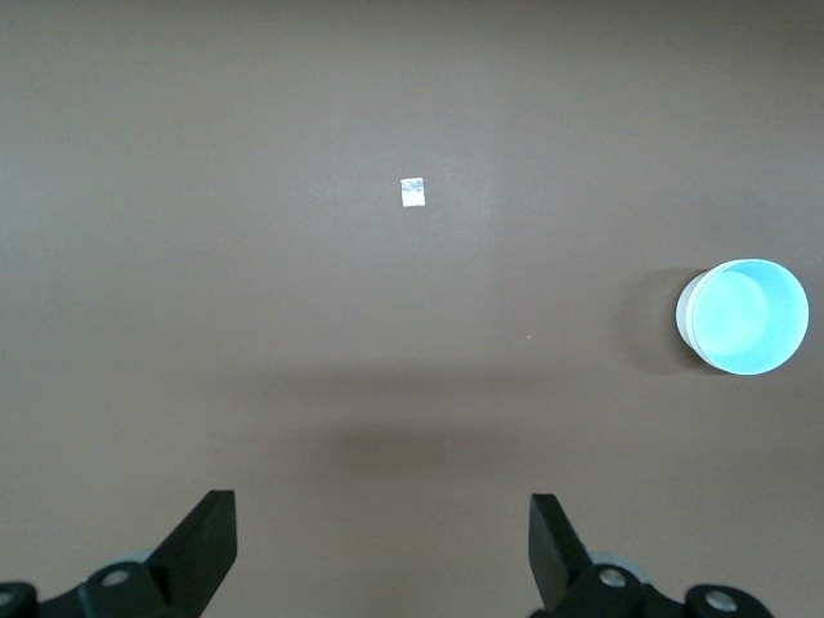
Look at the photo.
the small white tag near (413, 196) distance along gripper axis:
40.0cm
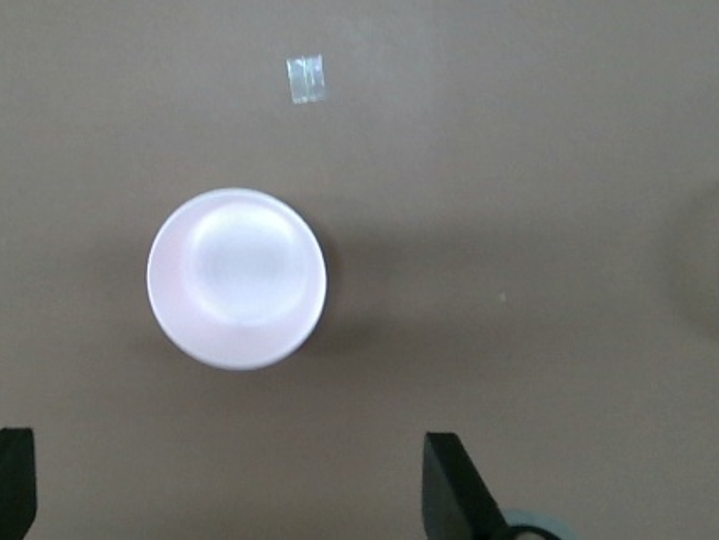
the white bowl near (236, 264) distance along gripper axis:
31.1cm
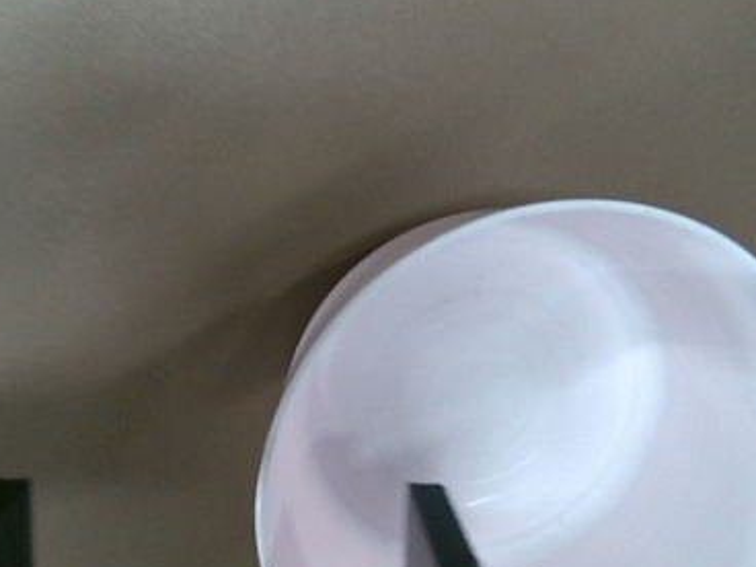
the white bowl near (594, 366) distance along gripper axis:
3.6cm
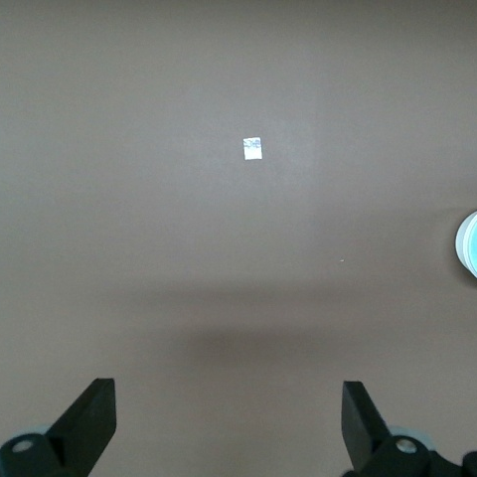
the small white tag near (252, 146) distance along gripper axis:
40.1cm
